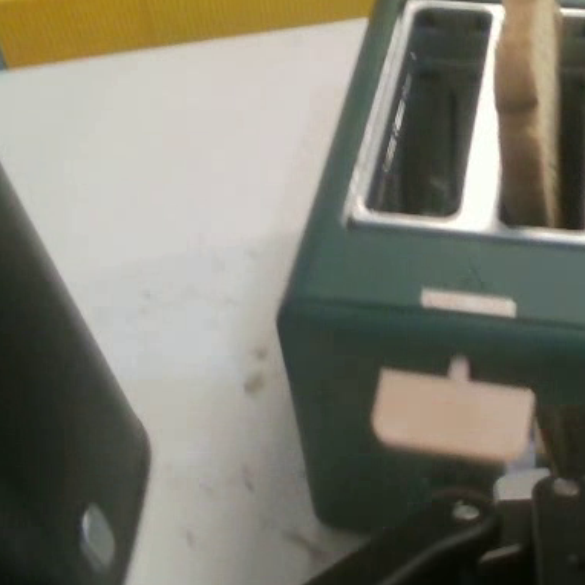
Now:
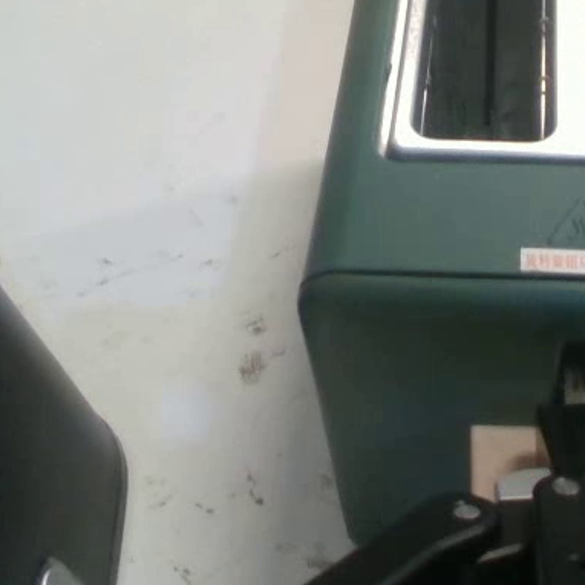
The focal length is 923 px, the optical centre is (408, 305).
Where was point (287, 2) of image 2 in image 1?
[310, 95]
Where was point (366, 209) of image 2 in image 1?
[326, 260]
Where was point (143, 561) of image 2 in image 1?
[157, 525]
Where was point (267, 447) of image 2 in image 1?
[260, 446]
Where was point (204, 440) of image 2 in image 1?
[212, 438]
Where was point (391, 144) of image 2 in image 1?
[350, 215]
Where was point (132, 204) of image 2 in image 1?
[171, 252]
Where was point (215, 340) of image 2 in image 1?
[227, 362]
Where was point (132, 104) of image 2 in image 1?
[178, 172]
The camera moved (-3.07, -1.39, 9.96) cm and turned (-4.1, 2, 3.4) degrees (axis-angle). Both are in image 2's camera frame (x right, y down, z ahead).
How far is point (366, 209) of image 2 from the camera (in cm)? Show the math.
Match in image 1: (326, 260)
Lens distortion: small
Without the rotation = (326, 260) rotated by (4.1, -2, -3.4) degrees = (288, 199)
Parallax in x = 288 − 366 = -78 px
Pixels from centre = 288 − 408 = -120 px
Depth = (focal length × move right − pixels from centre × move ahead) ÷ parallax = (923 × (-3.07) − (-120) × 9.96) ÷ (-78) = (-2833.61 − (-1195.2)) ÷ (-78) = -1638.41 ÷ (-78) = 21.0 cm
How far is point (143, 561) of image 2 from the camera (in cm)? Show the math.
Match in image 1: (157, 525)
Lens distortion: small
Without the rotation = (157, 525) rotated by (4.1, -2, -3.4) degrees = (138, 473)
Parallax in y = 473 − 561 = -88 px
Pixels from centre = 473 − 305 = 168 px
Depth = (focal length × move down − pixels from centre × move ahead) ÷ parallax = (923 × (-1.39) − 168 × 9.96) ÷ (-88) = (-1282.97 − 1673.28) ÷ (-88) = -2956.25 ÷ (-88) = 33.6 cm
